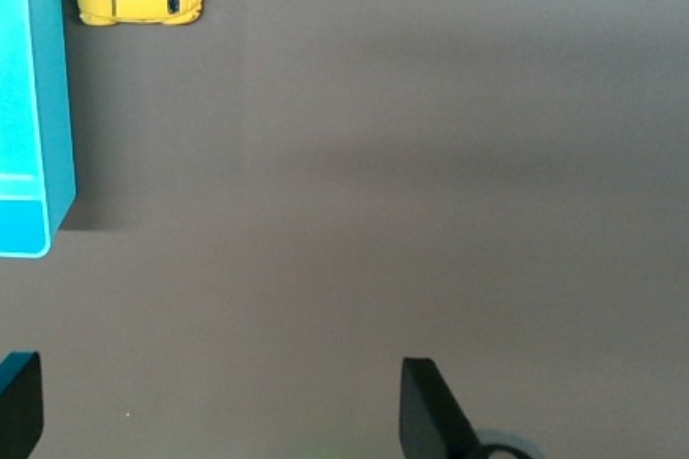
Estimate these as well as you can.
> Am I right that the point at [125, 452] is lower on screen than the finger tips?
Yes.
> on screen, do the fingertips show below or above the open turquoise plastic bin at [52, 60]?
Below.
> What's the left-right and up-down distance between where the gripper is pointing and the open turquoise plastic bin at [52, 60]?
Left: 0.162 meters, up: 0.115 meters.
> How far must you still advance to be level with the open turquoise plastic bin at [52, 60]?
~0.352 meters.
